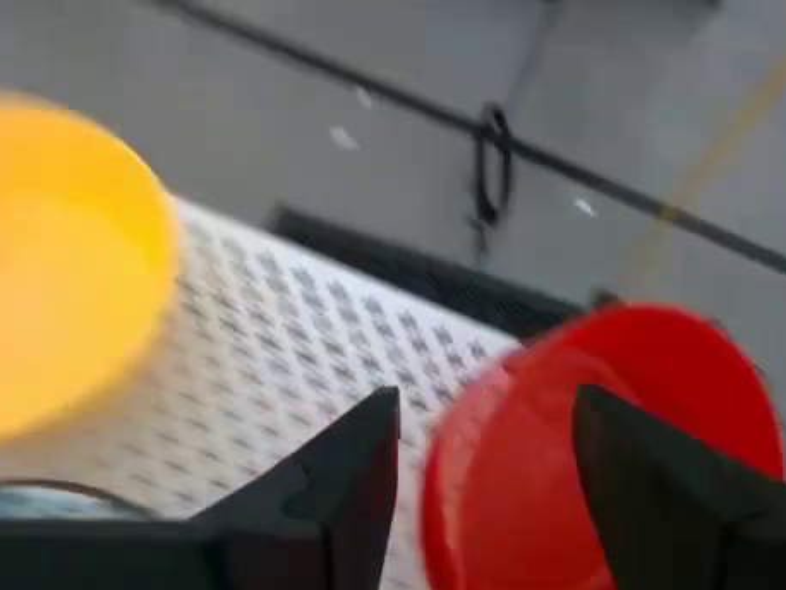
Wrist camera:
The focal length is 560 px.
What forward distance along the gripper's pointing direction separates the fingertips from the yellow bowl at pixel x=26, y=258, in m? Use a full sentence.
Projected onto the approach axis, the distance from the fingertips to the yellow bowl at pixel x=26, y=258 comes to 0.092 m.
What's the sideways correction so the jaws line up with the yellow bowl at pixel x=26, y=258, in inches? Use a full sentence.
With respect to the gripper tips, the lateral displacement of the yellow bowl at pixel x=26, y=258 is 6.0 in to the left.
